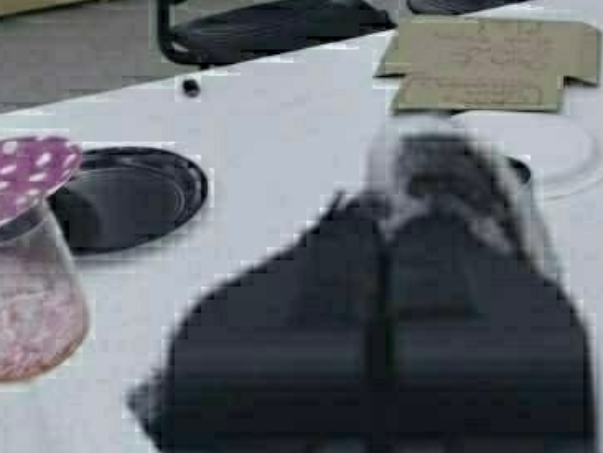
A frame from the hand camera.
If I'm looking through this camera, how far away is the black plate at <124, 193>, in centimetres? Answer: ~103.1 centimetres.
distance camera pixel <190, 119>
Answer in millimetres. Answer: ~1175 millimetres.
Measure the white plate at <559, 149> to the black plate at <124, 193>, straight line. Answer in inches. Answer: ~16.7 inches.
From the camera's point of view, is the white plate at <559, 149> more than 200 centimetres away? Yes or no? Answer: No.
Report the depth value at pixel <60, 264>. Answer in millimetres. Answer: ~589 millimetres.
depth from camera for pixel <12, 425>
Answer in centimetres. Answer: ~76.1 centimetres.
